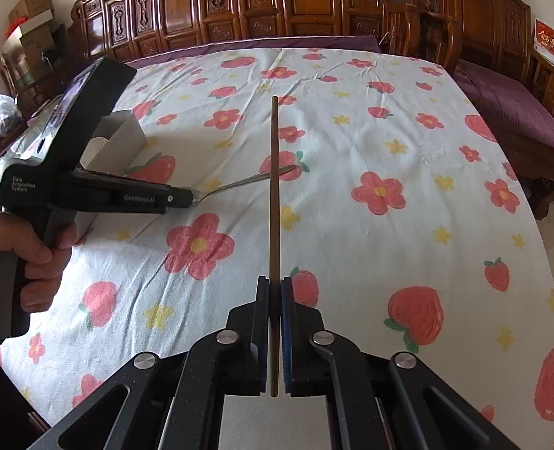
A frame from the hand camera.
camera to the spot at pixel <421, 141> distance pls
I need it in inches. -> Estimated at 12 inches.
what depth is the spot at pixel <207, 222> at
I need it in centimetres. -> It's about 25 centimetres away.
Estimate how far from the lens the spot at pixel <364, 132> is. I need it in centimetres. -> 31 centimetres from the camera.
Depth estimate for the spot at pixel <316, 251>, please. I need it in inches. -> About 9 inches.
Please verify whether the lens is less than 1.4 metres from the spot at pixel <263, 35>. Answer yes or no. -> Yes.
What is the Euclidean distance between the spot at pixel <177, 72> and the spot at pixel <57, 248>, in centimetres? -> approx 57 centimetres
